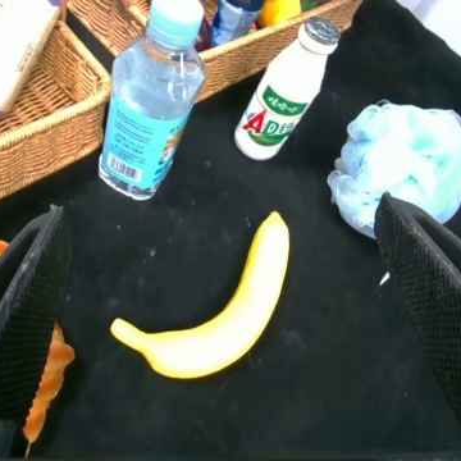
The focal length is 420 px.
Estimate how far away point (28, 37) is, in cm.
32.7
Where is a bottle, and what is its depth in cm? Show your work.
Location: (159, 69)
Endpoints: (112, 79), (190, 109)
Apparent span = sqrt((190 - 112)^2 + (109 - 79)^2) = 84 px
True span: about 5.7 cm
Distance from the camera = focal length * true span / apparent span = 420 * 5.7 / 84 = 28.5 cm
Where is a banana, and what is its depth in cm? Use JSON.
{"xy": [190, 352], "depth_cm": 29.1}
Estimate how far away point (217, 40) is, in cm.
46.1
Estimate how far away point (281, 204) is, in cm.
41.6
